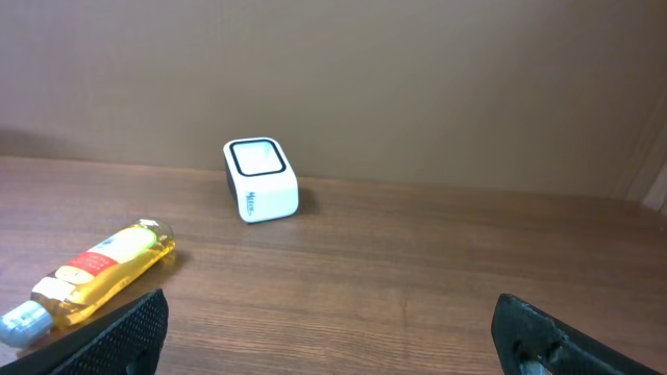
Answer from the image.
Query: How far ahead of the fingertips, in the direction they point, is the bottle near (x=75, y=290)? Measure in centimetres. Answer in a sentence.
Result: Along where the gripper points, the separation between its tips and the bottle near (x=75, y=290) is 16.0 centimeters.
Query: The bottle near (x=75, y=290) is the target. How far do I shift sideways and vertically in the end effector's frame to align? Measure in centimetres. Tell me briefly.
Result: Shift 22.9 centimeters left and 13.8 centimeters down.
